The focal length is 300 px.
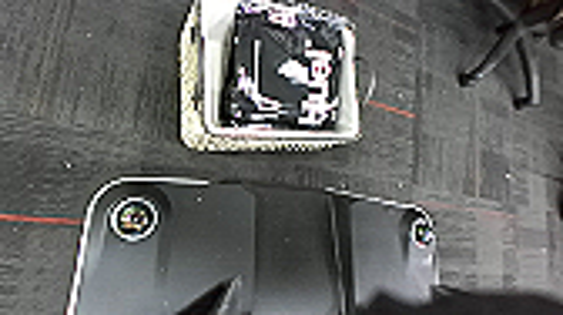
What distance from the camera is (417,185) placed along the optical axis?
1.04 m

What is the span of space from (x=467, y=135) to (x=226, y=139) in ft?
3.45

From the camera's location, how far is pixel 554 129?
5.075ft

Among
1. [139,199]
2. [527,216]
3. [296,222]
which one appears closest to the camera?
[139,199]

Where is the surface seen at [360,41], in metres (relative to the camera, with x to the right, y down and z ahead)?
(0.272, -0.409, 0.986)

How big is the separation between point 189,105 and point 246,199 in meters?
0.28

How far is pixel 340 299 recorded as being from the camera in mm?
544

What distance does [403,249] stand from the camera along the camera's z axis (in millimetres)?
601

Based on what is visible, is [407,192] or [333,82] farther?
[407,192]

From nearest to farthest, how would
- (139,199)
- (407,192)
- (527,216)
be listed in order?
(139,199)
(407,192)
(527,216)

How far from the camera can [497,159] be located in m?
1.28

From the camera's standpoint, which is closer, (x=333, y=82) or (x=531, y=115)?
(x=333, y=82)

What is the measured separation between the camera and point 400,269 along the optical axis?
0.59 m

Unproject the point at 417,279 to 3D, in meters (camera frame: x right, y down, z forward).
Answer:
(0.280, 0.228, 0.599)

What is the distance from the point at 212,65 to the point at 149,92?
163 mm

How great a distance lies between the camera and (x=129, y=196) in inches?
15.63

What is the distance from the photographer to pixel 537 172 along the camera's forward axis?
1.43 meters

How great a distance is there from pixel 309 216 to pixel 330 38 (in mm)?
418

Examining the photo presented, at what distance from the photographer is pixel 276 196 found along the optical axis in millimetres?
555

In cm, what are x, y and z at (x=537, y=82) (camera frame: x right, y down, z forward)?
(111.2, -35.9, 127.3)

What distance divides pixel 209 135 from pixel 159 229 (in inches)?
8.76

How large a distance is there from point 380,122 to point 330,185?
11.71 inches
